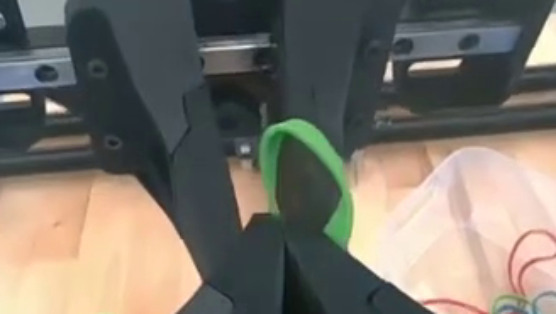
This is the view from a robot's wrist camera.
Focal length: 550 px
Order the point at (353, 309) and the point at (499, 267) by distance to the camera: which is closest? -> the point at (353, 309)
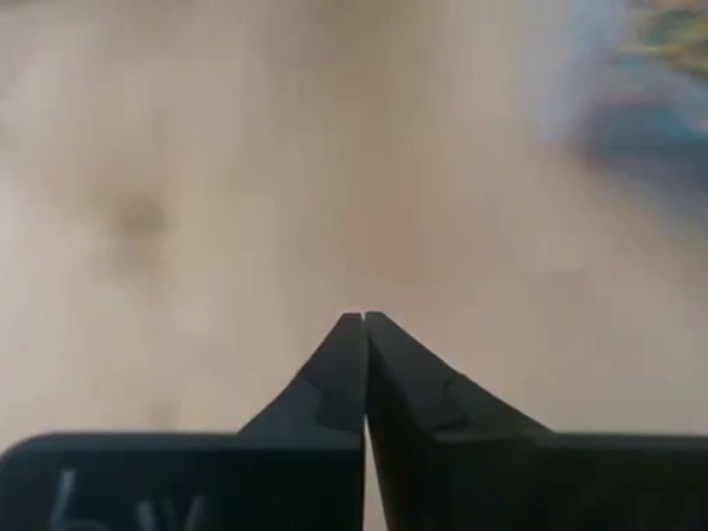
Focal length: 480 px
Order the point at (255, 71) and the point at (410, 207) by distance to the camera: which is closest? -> the point at (410, 207)
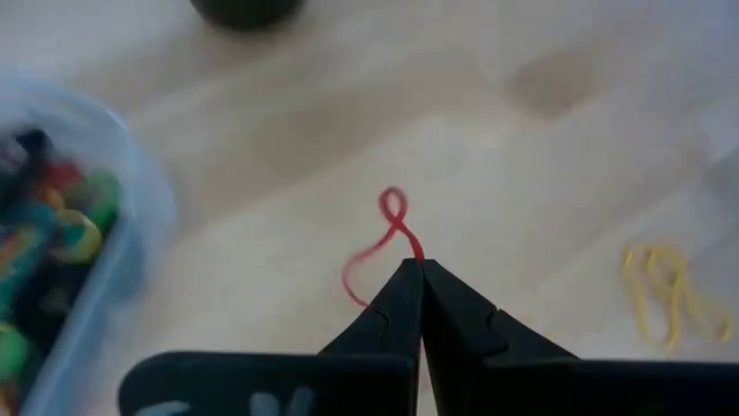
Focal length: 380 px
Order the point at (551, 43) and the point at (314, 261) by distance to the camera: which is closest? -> the point at (314, 261)
